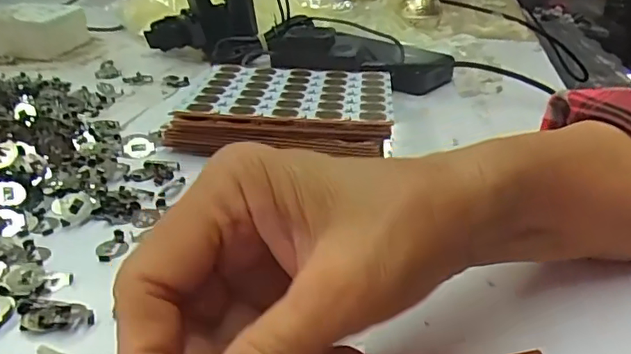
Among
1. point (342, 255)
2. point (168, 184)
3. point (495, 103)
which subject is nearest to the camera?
point (342, 255)

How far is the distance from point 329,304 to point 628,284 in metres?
0.192

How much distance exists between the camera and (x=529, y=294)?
0.261m

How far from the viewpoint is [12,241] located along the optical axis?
0.930 ft

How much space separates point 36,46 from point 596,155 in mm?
560

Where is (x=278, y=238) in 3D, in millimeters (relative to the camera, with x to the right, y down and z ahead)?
(-12, 19, 169)

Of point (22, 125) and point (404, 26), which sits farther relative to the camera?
point (404, 26)

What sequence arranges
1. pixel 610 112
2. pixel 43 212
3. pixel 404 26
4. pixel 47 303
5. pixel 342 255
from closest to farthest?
pixel 342 255 < pixel 47 303 < pixel 610 112 < pixel 43 212 < pixel 404 26

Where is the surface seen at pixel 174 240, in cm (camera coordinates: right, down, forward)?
(-4.3, 1.9, 16.3)

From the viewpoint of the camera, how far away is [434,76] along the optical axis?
503mm

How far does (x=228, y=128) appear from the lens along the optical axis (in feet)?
1.194

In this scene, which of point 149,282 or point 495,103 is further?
point 495,103

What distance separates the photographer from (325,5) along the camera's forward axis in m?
0.674

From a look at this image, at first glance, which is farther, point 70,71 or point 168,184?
point 70,71

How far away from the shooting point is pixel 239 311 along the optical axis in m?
0.191

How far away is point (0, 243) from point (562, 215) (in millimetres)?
278

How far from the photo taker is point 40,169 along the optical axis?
0.344 m

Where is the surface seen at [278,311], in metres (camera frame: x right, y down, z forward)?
(-0.011, 0.040, 0.158)

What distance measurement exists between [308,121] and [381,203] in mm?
199

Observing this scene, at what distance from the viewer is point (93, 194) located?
0.323 metres

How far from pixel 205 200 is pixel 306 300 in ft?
0.143

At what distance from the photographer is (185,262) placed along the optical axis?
0.164 metres
